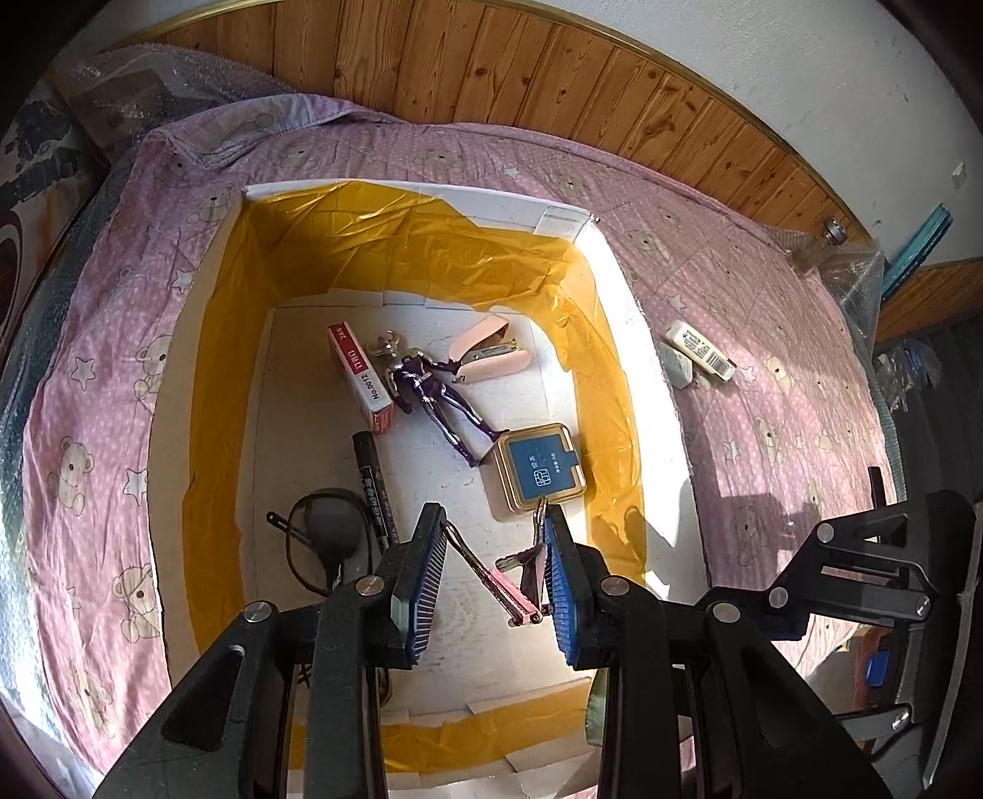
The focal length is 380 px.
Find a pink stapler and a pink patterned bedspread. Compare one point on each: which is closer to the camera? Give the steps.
Pink stapler: pixel (479, 353), depth: about 27.0 cm
Pink patterned bedspread: pixel (783, 442), depth: about 37.4 cm
Depths: 27.0 < 37.4
Answer: pink stapler
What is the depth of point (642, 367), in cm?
18.8
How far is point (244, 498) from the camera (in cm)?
19.1
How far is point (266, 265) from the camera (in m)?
0.212
